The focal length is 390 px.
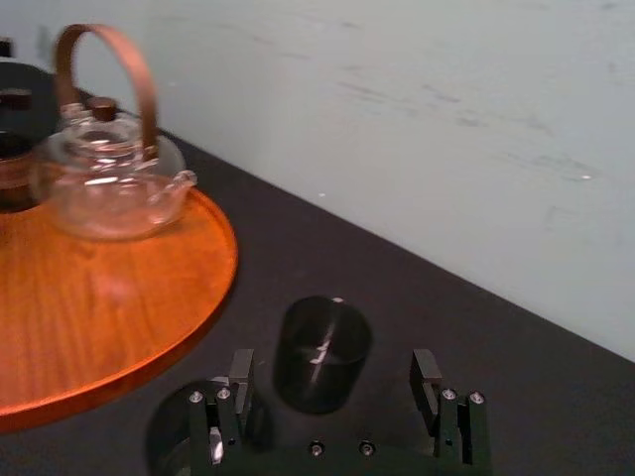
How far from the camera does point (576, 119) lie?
0.347 meters

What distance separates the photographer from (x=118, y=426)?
249 mm

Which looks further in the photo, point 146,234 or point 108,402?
point 146,234

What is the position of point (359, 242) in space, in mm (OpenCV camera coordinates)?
(49, -2, 479)

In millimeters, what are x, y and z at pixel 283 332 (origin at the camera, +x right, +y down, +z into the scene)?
(-26, 62, 274)

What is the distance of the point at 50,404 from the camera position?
0.234 m

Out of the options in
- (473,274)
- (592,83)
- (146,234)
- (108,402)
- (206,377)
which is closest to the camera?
(108,402)

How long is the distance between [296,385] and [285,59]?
0.383 m

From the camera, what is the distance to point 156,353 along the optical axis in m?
0.277

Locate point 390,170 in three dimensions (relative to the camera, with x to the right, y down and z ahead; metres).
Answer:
(0.084, -0.088, 0.464)

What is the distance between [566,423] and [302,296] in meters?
0.250

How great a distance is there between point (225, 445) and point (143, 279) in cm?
25.3

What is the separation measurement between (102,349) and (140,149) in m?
0.179

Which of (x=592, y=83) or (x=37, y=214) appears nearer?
(x=592, y=83)

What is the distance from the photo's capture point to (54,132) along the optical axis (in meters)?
0.558

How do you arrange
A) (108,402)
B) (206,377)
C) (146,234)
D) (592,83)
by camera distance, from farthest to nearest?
(146,234), (592,83), (206,377), (108,402)

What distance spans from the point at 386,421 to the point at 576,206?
0.908 feet

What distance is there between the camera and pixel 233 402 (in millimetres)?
150

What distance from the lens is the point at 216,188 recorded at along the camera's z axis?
0.517 meters

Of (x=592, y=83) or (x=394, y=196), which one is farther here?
(x=394, y=196)

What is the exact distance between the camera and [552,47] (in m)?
0.334

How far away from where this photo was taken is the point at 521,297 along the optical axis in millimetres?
447

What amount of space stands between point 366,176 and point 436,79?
0.136 metres
